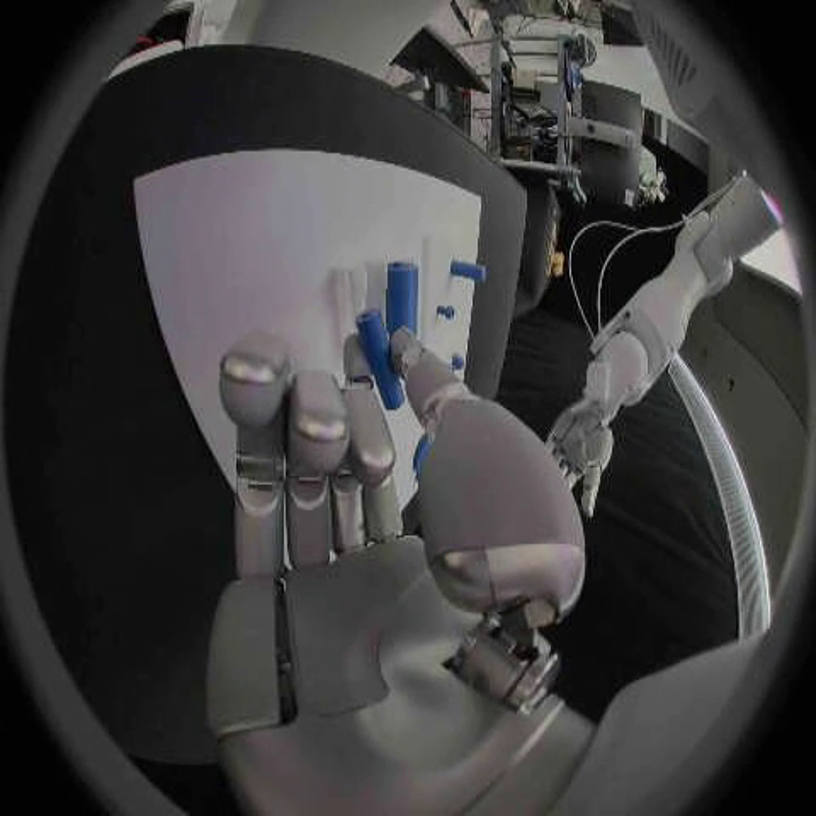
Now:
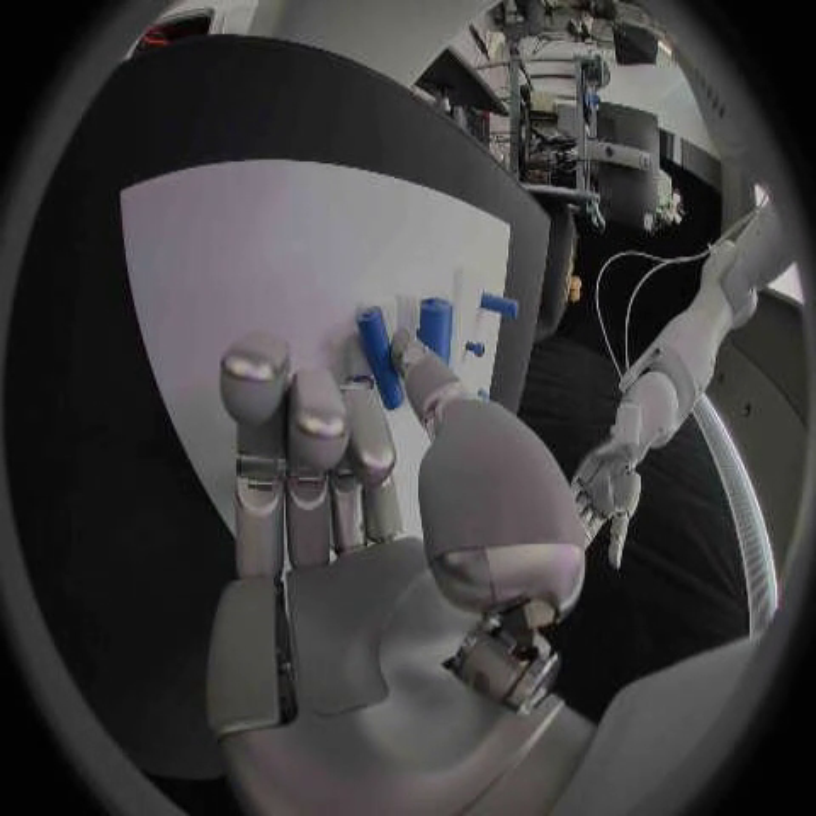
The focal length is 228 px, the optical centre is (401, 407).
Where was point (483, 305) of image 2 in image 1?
[453, 271]
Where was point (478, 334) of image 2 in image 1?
[449, 298]
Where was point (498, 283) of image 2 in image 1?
[470, 251]
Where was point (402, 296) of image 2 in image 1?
[371, 264]
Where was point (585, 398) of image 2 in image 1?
[567, 371]
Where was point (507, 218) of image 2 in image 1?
[479, 192]
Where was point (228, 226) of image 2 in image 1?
[227, 206]
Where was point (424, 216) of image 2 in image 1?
[394, 192]
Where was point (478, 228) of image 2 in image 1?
[448, 201]
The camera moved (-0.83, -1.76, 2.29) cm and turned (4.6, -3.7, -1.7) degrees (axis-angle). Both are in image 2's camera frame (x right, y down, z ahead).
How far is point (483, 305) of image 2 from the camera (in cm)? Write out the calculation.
In image 1: (453, 271)
Lens distortion: too large to triangulate
Depth ~ 25.0 cm
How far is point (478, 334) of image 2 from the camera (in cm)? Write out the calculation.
In image 1: (449, 298)
Lens distortion: too large to triangulate
Depth ~ 28.0 cm
